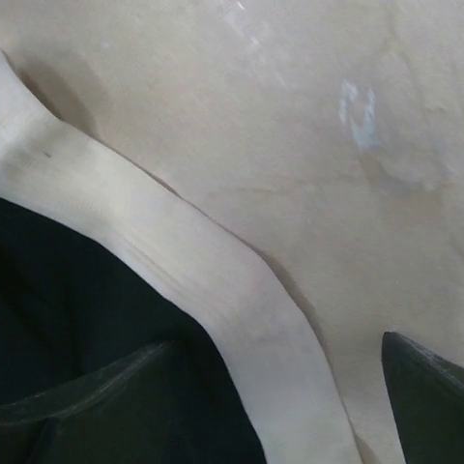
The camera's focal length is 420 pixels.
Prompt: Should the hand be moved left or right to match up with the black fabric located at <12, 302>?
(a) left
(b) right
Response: (a) left

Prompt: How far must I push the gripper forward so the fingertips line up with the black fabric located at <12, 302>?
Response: 9 millimeters

